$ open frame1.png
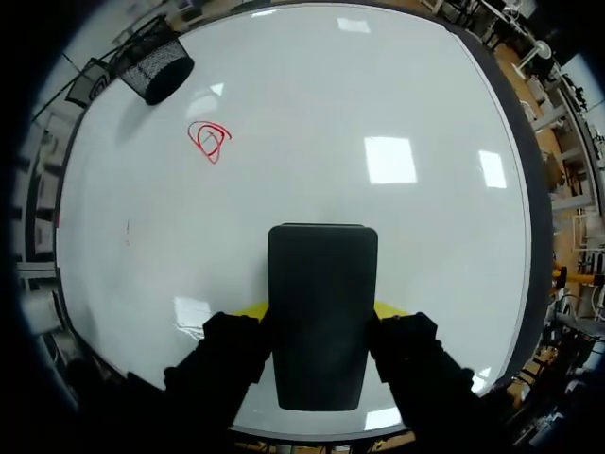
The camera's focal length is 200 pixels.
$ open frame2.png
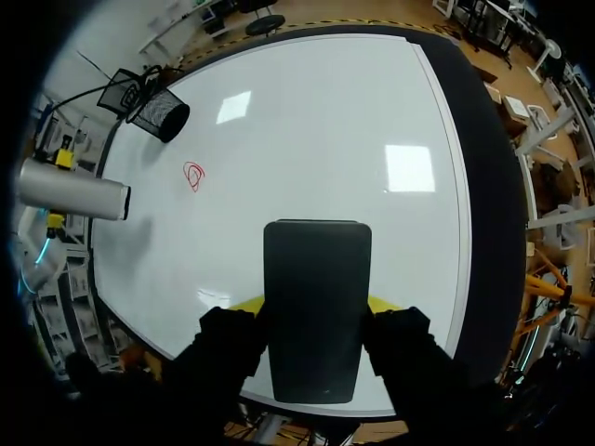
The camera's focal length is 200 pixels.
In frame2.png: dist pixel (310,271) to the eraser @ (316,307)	0.02 meters
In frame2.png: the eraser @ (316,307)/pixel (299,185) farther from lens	pixel (299,185)
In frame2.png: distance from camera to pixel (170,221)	0.23 meters
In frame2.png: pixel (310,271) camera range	0.09 meters
